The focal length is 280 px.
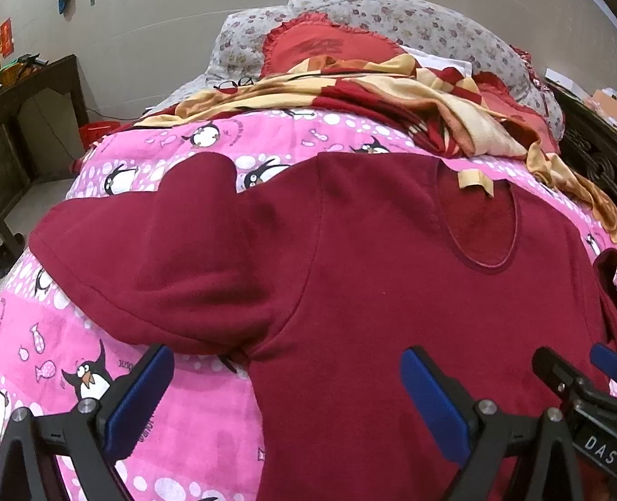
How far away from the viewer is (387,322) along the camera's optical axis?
0.577 ft

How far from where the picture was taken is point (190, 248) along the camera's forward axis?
0.500 ft

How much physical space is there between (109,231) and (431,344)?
26.0cm

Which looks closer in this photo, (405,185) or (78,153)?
(405,185)

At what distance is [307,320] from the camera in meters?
0.167

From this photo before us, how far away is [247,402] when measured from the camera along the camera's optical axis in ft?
0.476

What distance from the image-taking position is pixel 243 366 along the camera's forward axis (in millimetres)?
159

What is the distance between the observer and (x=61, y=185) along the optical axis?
1230 millimetres

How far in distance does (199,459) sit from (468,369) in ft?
0.611

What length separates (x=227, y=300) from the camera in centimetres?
15.3

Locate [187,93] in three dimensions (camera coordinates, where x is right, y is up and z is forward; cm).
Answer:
(-33.9, 46.5, 65.9)

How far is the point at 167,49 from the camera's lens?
2.917 feet

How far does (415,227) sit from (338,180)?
7.7 centimetres

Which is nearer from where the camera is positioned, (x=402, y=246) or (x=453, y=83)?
(x=402, y=246)

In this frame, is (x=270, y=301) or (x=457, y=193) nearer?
(x=270, y=301)

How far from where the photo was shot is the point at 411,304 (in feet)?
0.614

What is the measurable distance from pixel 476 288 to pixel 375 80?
1.085 feet

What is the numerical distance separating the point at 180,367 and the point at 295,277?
3.87 inches

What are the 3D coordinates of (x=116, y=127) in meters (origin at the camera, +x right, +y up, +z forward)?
(-0.934, 0.636, 1.039)

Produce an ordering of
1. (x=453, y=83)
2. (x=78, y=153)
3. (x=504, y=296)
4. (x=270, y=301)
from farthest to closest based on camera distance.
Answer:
(x=78, y=153) > (x=453, y=83) > (x=504, y=296) > (x=270, y=301)

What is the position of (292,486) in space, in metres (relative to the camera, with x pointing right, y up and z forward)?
(-0.005, -0.122, 0.105)

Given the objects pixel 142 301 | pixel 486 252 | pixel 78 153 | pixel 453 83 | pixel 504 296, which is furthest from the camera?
pixel 78 153
